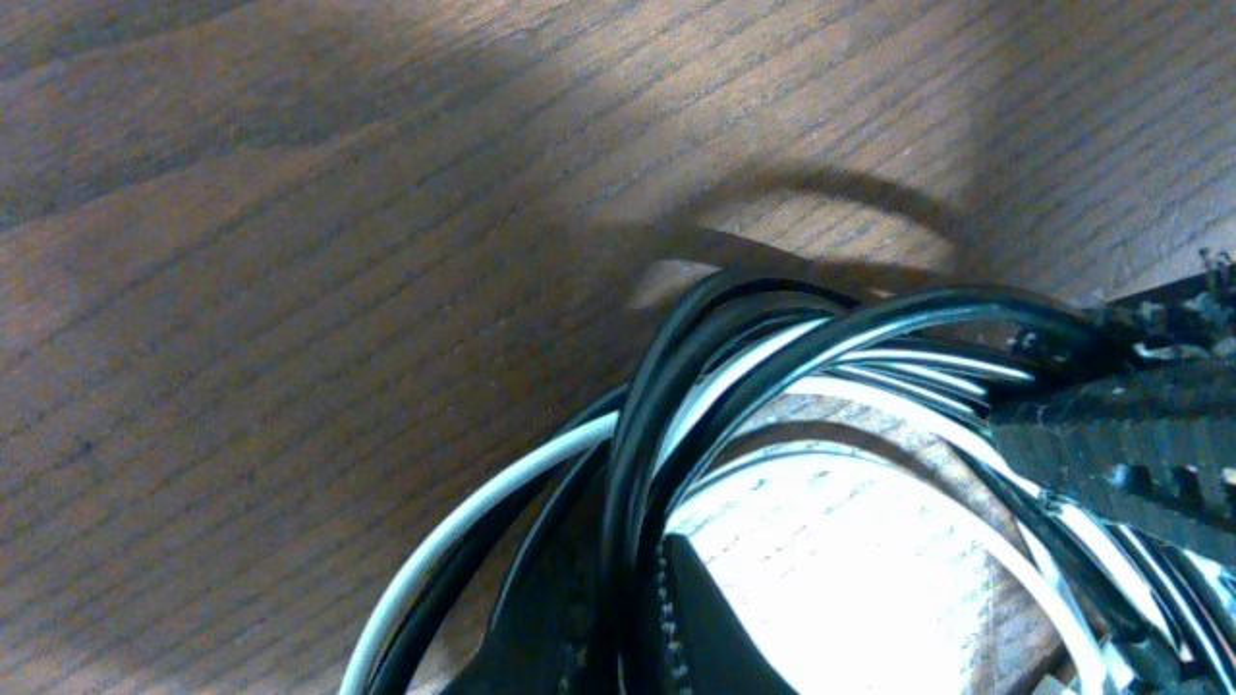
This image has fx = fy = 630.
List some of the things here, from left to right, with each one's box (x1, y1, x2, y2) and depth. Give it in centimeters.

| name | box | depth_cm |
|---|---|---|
| white cable | [340, 411, 618, 695] | 9.4 |
| white cable | [653, 319, 829, 473] | 9.2 |
| white cable | [1058, 504, 1176, 645] | 10.1 |

